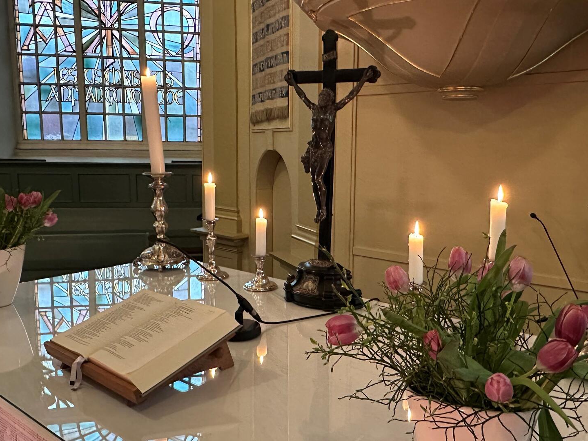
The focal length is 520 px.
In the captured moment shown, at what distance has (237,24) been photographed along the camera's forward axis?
12.7 feet

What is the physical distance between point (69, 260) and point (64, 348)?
4.63 meters

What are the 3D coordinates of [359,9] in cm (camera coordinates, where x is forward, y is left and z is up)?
(155, -20, 63)

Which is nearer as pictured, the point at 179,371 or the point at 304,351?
the point at 179,371

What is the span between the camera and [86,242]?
18.0ft

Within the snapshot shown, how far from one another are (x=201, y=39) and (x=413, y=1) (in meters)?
2.98

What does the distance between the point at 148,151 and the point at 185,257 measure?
5090mm

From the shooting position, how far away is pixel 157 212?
1982 millimetres

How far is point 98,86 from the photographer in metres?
6.57

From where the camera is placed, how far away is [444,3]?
1.45 m

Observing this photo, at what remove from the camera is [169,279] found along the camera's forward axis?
187 centimetres

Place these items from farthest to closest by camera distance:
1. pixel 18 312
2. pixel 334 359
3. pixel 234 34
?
pixel 234 34
pixel 18 312
pixel 334 359

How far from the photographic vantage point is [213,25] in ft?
13.0

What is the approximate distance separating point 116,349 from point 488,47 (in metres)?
1.34

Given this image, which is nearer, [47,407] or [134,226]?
[47,407]

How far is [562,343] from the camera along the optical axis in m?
0.53

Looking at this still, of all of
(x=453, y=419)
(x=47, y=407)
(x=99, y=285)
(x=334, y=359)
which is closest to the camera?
(x=453, y=419)

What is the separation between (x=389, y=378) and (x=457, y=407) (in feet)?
1.60

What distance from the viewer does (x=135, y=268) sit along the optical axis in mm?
2042

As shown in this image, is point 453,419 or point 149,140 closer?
point 453,419

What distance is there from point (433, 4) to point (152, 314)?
3.66 ft

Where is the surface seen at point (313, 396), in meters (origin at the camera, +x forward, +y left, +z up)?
(1.01, -0.04, -0.34)

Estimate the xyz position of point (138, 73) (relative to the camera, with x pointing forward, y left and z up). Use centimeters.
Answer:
(667, 196, 185)
